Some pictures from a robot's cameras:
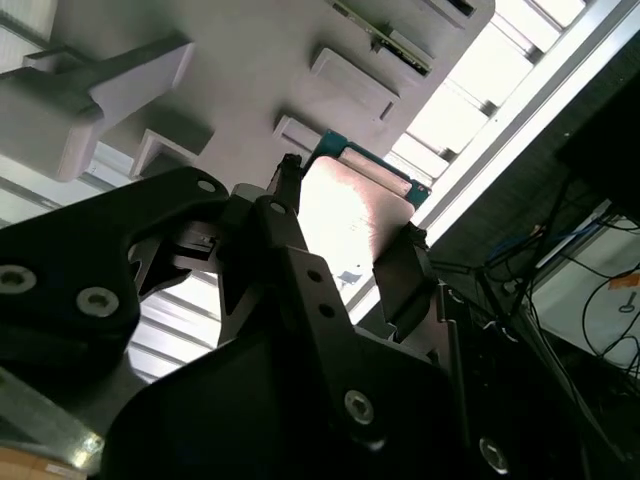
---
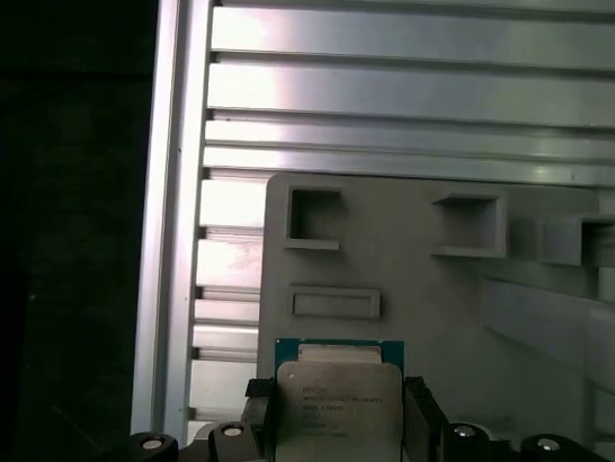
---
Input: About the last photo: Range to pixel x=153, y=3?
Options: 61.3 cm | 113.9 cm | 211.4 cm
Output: 113.9 cm
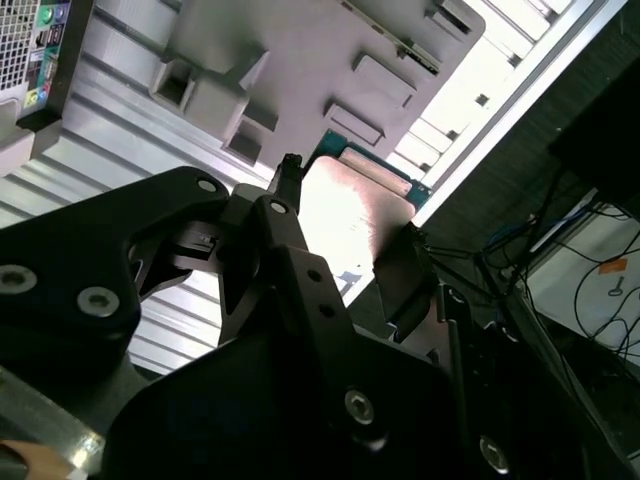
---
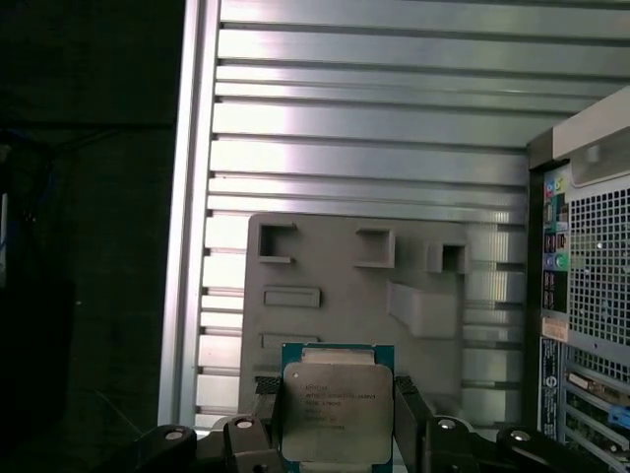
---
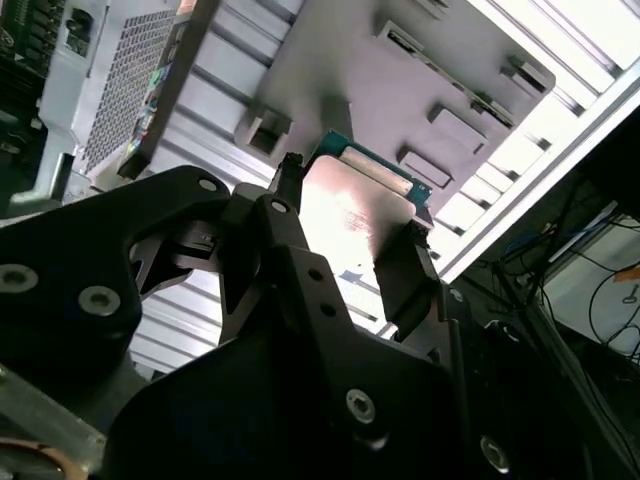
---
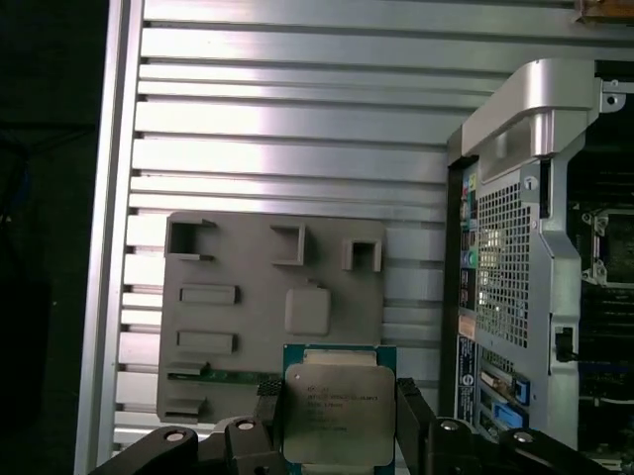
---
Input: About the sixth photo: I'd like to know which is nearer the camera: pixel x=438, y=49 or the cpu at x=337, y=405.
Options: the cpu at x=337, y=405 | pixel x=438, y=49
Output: the cpu at x=337, y=405
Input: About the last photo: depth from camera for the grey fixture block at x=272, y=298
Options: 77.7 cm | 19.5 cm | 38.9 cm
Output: 38.9 cm
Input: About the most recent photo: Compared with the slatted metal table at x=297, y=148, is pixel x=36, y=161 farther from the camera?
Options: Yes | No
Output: Yes
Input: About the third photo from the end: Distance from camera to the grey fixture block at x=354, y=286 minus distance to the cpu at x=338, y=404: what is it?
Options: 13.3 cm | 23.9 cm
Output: 23.9 cm
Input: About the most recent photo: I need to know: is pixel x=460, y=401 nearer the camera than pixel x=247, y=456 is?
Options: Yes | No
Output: No
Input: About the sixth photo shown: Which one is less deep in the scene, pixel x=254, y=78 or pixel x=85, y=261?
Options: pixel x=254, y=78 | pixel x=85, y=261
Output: pixel x=254, y=78
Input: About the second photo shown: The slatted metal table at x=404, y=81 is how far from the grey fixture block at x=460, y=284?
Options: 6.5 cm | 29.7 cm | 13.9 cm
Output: 13.9 cm
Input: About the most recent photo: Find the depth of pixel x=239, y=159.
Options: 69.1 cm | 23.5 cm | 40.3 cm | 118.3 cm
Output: 40.3 cm
